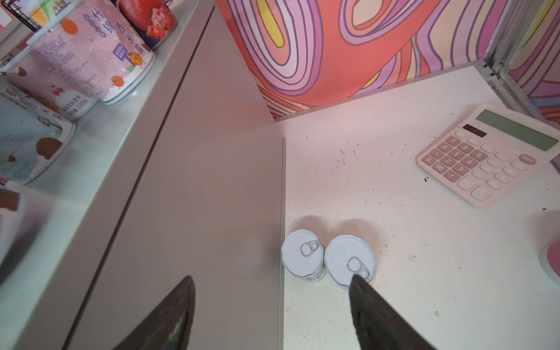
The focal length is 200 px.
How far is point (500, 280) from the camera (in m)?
0.273
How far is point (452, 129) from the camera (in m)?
0.372
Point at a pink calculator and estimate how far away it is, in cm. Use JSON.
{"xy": [498, 145], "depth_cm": 32.8}
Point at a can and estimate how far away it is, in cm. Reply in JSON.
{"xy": [302, 248], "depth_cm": 34.1}
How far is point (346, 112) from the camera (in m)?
0.526
